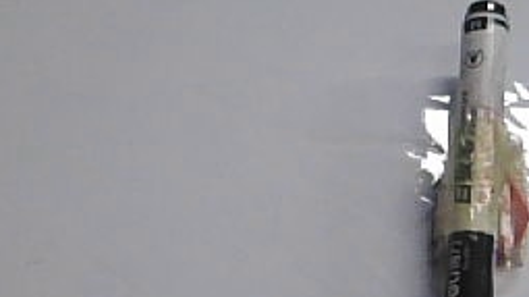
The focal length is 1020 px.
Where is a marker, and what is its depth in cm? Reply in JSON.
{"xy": [471, 185], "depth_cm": 30.7}
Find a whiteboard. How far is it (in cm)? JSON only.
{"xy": [84, 75], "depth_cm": 34.6}
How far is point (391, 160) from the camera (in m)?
0.339
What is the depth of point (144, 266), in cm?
32.1
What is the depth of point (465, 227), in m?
0.303
